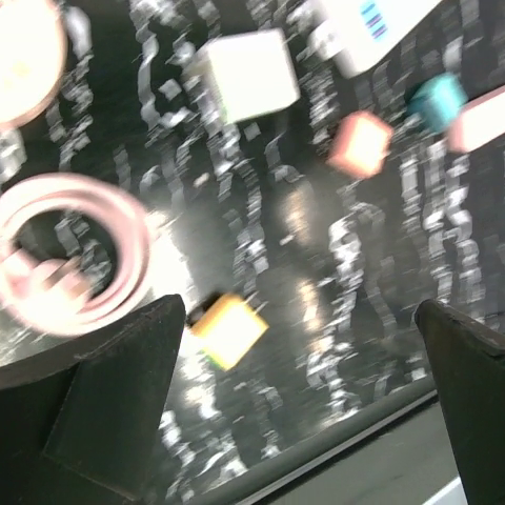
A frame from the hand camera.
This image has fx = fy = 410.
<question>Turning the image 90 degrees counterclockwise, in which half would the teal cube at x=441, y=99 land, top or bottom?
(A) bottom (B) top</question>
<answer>(B) top</answer>
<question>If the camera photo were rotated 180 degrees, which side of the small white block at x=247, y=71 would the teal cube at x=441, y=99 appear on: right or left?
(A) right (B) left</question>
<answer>(B) left</answer>
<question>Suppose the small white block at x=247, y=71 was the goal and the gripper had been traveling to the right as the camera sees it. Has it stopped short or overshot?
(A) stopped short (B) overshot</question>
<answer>(B) overshot</answer>
